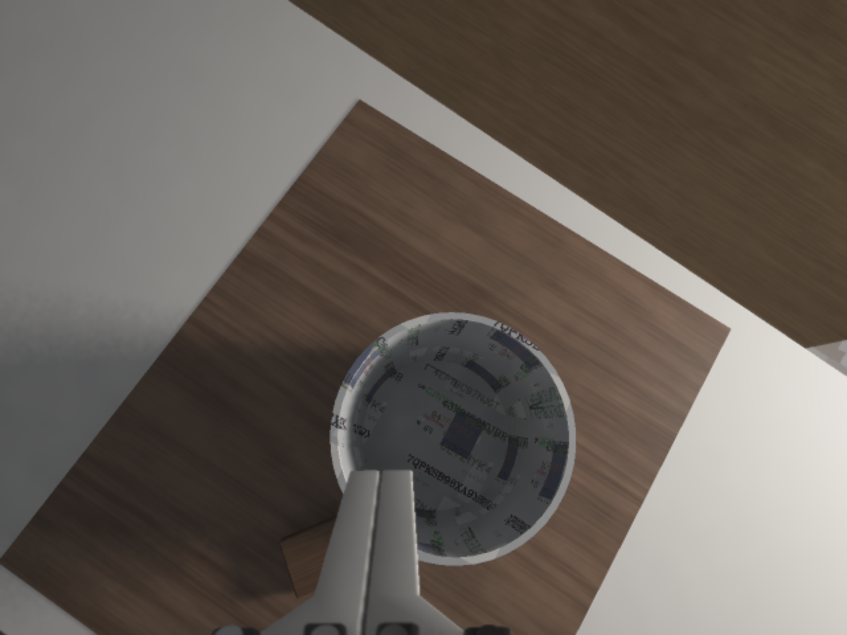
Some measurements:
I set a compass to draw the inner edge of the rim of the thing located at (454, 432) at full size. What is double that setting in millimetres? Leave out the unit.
122
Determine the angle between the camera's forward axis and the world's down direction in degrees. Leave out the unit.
13
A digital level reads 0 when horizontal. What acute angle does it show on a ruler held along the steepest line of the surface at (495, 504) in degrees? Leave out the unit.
85
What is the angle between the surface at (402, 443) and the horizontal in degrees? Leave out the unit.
0
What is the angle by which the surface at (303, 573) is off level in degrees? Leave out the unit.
0
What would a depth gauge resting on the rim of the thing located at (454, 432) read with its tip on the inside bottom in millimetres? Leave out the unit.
113
